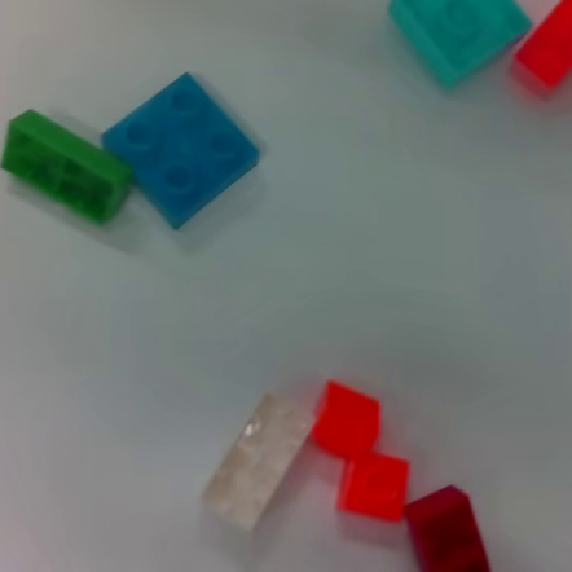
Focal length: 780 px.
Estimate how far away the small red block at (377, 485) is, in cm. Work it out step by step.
Physical size ≈ 1.6 cm
Edge pixels: (342, 478), (406, 492)
Size in pixels = √((406 − 342)² + (492 − 478)²) = 66 px
Depth = focal length × physical size / size in pixels = 780 × 1.6 / 66 = 18.9 cm
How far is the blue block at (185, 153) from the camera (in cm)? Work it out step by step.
Physical size ≈ 3.2 cm
Edge pixels: (144, 104), (219, 193)
Size in pixels = √((219 − 144)² + (193 − 104)²) = 116 px
Depth = focal length × physical size / size in pixels = 780 × 3.2 / 116 = 21.5 cm
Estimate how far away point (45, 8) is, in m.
0.231
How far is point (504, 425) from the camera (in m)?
0.219
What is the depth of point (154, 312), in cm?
21.2
